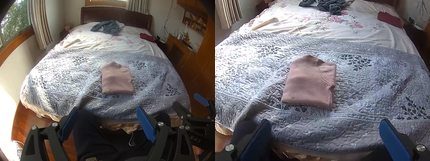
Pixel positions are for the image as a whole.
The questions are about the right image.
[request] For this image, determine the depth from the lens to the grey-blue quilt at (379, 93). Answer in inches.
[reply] Approximately 23.8 inches.
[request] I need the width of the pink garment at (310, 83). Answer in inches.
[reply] Approximately 8.8 inches.
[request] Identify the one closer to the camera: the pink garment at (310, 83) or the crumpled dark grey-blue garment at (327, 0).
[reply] The pink garment.
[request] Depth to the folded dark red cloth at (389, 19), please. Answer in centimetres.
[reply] Approximately 137.4 centimetres.
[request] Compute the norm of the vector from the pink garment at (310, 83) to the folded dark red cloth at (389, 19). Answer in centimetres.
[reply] Approximately 141.9 centimetres.
